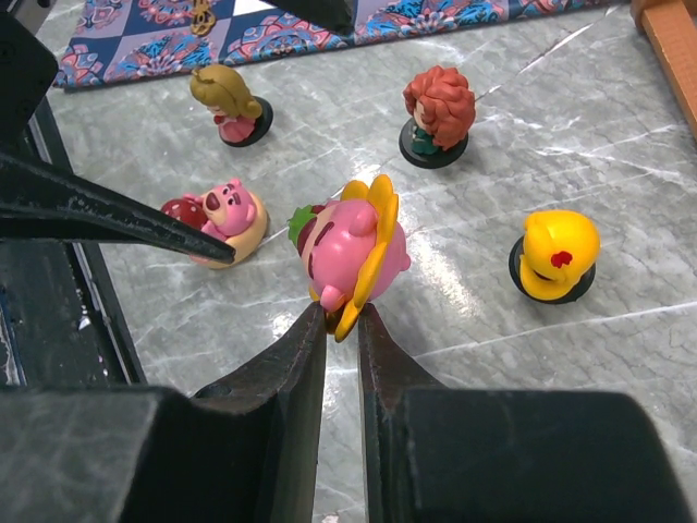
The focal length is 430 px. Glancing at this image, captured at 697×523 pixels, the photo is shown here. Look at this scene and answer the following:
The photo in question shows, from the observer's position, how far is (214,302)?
0.296 meters

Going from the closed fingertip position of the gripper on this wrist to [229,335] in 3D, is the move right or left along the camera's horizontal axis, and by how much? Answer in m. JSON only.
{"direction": "left", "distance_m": 0.080}

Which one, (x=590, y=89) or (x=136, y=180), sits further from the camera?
(x=136, y=180)

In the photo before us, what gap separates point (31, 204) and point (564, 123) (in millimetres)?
288

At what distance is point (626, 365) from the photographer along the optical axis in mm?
226

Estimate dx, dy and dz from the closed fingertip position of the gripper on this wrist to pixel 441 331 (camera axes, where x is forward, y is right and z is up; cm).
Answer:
(10.5, 5.6, -2.4)

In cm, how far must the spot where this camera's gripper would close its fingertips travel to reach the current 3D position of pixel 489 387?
13.0

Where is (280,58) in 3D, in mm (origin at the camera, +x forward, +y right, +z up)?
(354, -63, 167)

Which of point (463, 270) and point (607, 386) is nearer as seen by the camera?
point (607, 386)

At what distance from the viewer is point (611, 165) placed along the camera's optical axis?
0.859 feet

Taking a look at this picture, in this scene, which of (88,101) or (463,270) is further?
(88,101)

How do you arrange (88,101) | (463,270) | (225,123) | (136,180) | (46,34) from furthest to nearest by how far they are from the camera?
(46,34) > (88,101) > (136,180) > (225,123) > (463,270)

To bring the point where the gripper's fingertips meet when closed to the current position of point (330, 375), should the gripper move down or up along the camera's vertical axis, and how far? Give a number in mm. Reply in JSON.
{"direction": "down", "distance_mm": 52}

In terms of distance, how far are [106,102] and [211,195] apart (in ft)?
0.664

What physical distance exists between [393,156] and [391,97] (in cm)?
5.0

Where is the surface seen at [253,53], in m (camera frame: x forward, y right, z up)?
(0.354, -0.086, 0.170)

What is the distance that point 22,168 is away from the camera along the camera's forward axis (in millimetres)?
90

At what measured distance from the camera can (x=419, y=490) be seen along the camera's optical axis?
30mm

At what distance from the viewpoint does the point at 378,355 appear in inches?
3.74

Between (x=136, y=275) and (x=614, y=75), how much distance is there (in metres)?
0.363

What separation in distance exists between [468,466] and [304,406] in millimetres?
63

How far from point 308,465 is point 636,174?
0.260m

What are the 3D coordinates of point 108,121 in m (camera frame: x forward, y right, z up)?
(0.379, -0.222, 0.123)

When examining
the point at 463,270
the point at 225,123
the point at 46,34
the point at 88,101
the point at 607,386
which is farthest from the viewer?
the point at 46,34

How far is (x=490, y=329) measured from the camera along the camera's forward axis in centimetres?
24.8

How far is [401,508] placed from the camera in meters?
0.040

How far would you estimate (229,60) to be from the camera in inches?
14.12
